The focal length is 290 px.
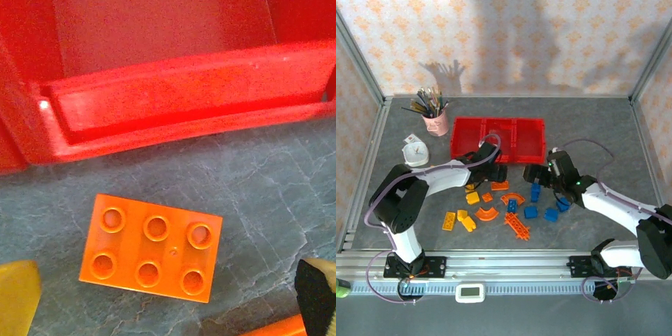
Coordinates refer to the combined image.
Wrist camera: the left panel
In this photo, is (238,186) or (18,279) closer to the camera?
(18,279)

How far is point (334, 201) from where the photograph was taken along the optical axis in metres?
0.133

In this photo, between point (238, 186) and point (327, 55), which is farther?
point (238, 186)

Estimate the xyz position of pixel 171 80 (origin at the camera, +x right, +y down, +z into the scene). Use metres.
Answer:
(0.001, -0.026, 0.086)

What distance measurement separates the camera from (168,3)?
0.132 m

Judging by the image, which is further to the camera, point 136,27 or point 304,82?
point 136,27

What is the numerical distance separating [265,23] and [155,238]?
0.110 m

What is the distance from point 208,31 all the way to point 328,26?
0.051 m

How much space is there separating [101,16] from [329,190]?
13.0cm

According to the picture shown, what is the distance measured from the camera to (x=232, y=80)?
0.091 meters

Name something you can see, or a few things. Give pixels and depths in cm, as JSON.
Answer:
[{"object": "flat orange six-stud brick", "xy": [151, 247], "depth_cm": 10.4}]

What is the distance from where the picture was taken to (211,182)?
0.129 metres

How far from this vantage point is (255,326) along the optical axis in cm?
12.5

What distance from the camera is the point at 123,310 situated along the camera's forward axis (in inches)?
4.74

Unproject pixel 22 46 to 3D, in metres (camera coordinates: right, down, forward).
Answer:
(-0.040, -0.034, 0.078)

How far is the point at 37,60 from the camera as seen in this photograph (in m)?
0.089

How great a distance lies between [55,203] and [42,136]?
4.5 cm

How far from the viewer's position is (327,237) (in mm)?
131
